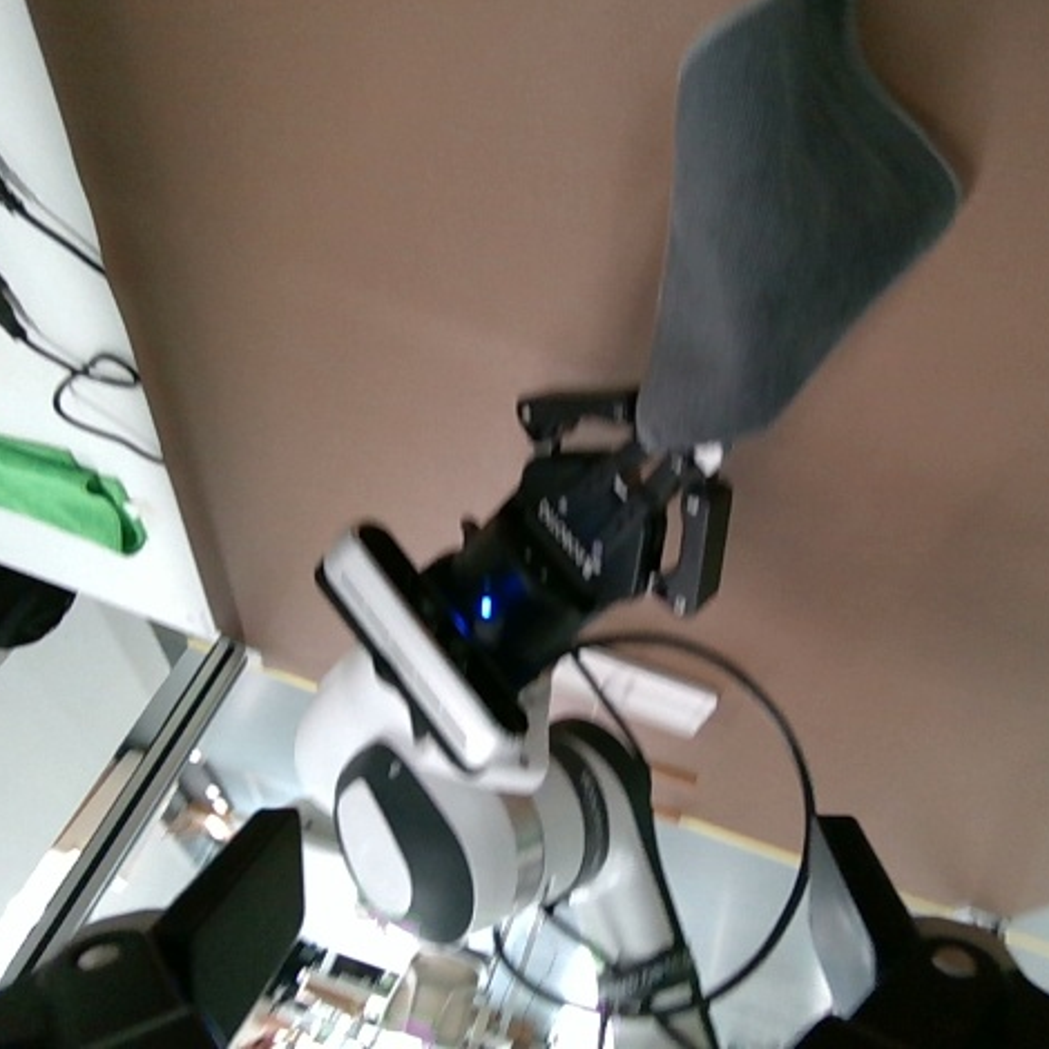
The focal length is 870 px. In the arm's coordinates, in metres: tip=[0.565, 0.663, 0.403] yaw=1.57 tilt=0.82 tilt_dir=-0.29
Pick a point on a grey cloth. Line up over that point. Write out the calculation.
Grey cloth: at (811, 190)
Spot straight below the gripper: (831, 17)
Offset right in the image ≈ 0.006 m (measured in the arm's xy plane; from this camera angle, the point appears left of the landing spot)
Offset up in the image ≈ -0.077 m
Image right, in the arm's axes = (cos(yaw), sin(yaw)) = (cos(1.57), sin(1.57)) = (0.001, 1.000)
Image up, in the arm's axes = (-sin(yaw), cos(yaw)) = (-1.000, 0.001)
Move = offset right * image right + offset up * image up = 0.006 * (0.001, 1.000) + (-0.077) * (-1.000, 0.001) = (0.077, 0.006) m
Goal = tip + move = (0.565, 0.663) + (0.077, 0.006) = (0.642, 0.669) m
Distance to move = sqrt(0.077^2 + 0.006^2) = 0.077 m
Lined up before the move (within 0.02 m)? 0.077 >= 0.02, so no
